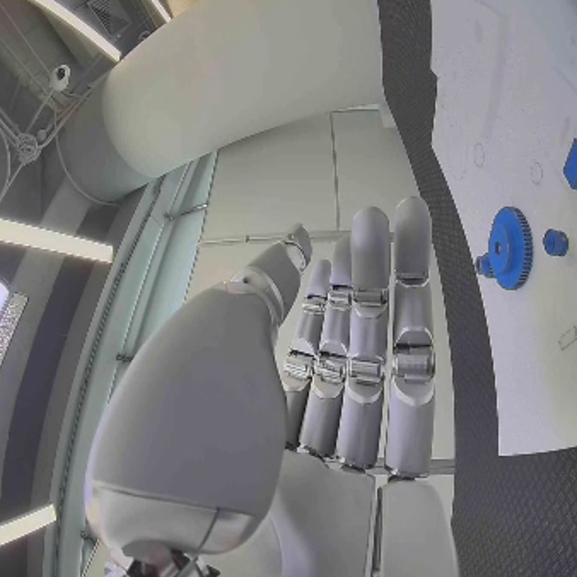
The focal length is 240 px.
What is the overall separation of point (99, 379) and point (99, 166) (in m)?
1.261

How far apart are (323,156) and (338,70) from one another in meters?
0.486

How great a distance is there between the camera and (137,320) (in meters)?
1.626

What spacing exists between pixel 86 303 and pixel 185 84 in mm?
1339

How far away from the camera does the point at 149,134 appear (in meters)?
1.169

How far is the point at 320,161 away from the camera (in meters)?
1.417

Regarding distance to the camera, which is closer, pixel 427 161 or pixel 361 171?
pixel 427 161

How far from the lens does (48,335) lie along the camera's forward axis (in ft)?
3.344

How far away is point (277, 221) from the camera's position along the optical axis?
1.311 m

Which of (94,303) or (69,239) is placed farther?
(94,303)

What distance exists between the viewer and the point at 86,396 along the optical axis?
3.701 ft

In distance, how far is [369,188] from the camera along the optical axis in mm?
1284

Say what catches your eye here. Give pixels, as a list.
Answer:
- gear [506, 244]

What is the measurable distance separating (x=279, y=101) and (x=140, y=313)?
162.6 centimetres

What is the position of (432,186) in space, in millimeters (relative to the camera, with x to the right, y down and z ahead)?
(276, -156, 388)

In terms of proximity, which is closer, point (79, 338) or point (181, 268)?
point (79, 338)

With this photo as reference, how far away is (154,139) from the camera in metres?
1.201

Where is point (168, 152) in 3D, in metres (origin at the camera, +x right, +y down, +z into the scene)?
(-0.766, -0.740, 1.305)
